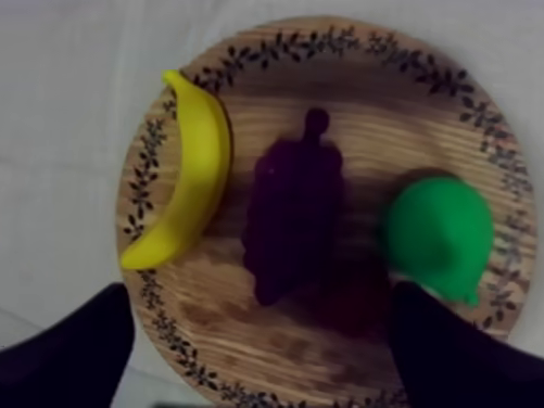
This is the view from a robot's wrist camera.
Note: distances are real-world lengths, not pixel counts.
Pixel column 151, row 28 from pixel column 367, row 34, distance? 170 mm.
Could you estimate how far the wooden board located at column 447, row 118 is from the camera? 251 mm.
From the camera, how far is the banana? 273 mm.
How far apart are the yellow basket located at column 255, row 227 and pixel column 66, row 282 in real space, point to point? I'd need a view that shows the yellow basket, and this one doesn't.
